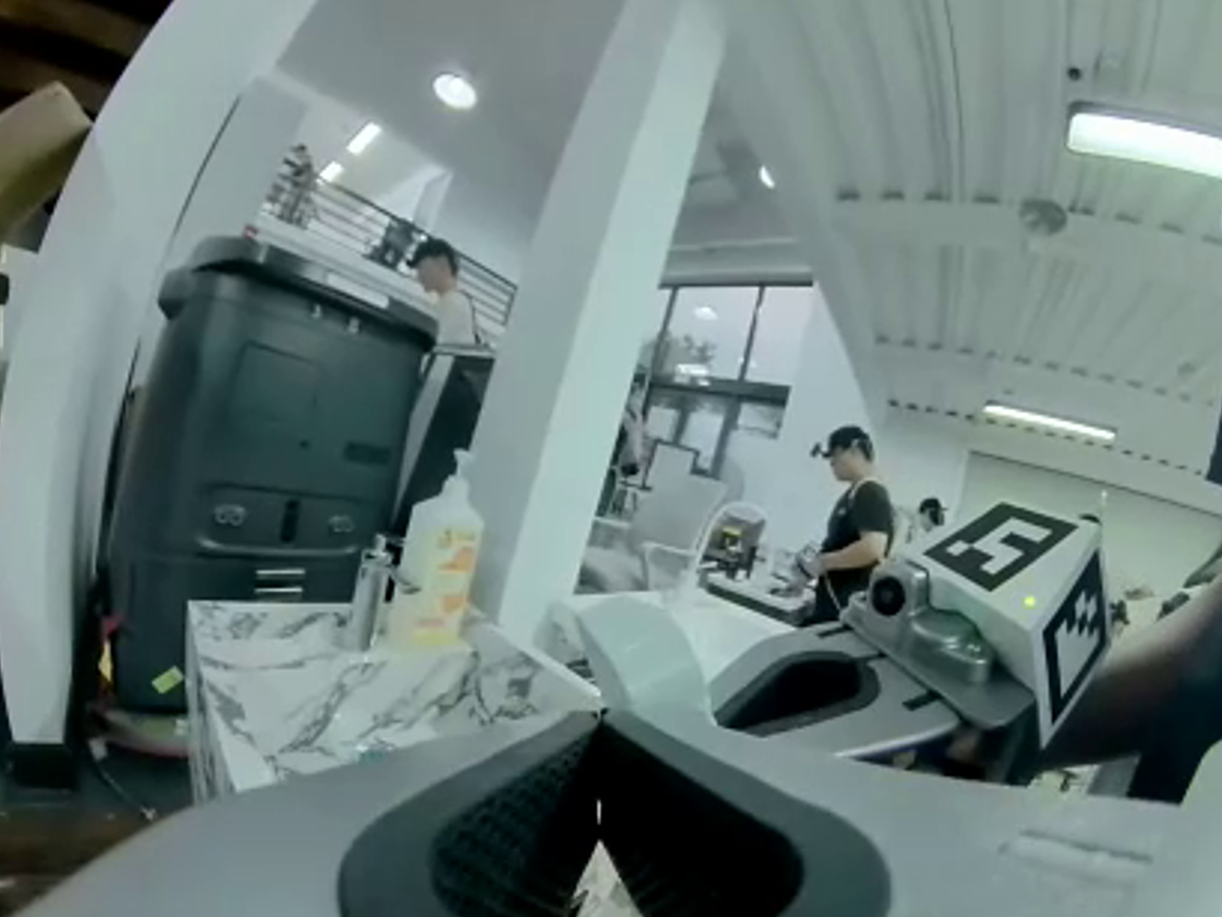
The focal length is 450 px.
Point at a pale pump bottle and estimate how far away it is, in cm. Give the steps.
Location: (446, 533)
Endpoints: (404, 544), (477, 559)
Span in the image = √((477 - 404)² + (559 - 544)²) = 75 px
Actual span ≈ 10.9 cm
Depth = focal length × actual span / span in the image = 450 × 10.9 / 75 = 65.4 cm
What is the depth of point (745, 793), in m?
0.061
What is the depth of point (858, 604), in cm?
19.8
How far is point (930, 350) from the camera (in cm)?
334.1
